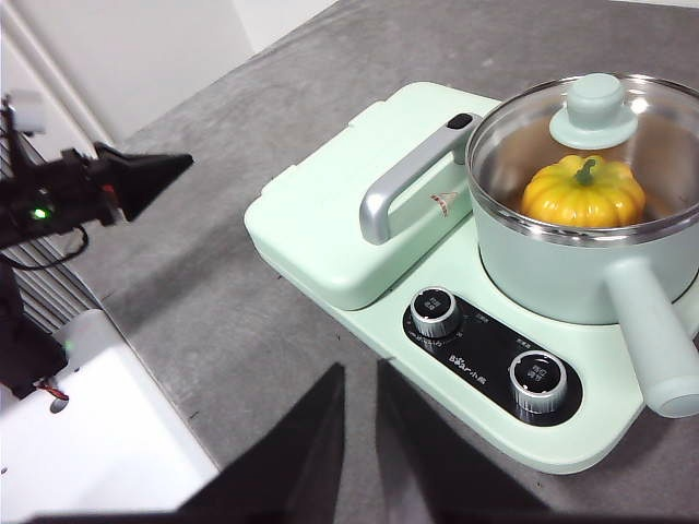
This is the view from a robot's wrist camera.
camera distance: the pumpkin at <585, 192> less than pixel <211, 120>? Yes
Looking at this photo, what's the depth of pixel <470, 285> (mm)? 381 mm
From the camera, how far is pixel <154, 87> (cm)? 149.2 cm
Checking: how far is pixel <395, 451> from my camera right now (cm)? 9.0 cm
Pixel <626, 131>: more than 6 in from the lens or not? Yes
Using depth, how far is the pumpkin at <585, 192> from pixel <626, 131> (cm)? 6.1 cm
